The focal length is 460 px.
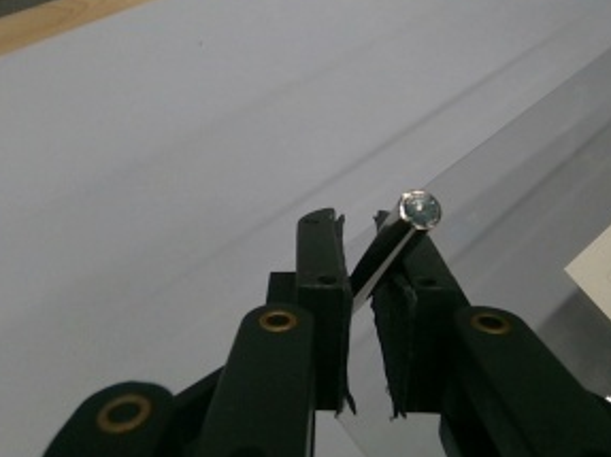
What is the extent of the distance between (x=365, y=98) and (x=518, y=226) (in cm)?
11.4

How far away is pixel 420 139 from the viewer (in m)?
0.26

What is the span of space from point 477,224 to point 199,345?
5.86 inches

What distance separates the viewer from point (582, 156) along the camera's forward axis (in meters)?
0.26

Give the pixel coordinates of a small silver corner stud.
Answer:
[418,209]

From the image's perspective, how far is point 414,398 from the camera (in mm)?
79

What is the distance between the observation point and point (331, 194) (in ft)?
0.79

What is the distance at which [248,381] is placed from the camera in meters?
0.06

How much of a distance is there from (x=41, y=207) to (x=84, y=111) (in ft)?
0.21

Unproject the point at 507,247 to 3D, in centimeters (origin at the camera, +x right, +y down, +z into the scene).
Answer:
(10.2, 1.0, 23.1)

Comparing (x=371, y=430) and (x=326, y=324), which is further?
(x=371, y=430)

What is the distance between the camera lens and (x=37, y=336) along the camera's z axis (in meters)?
0.19

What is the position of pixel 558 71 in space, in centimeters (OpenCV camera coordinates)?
(16.8, -10.4, 30.1)

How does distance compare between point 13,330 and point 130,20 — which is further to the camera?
point 130,20

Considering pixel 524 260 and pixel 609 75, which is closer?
pixel 524 260

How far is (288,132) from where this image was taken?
0.26 metres

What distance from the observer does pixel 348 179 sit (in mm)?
245

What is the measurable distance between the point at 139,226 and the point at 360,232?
10.8 centimetres
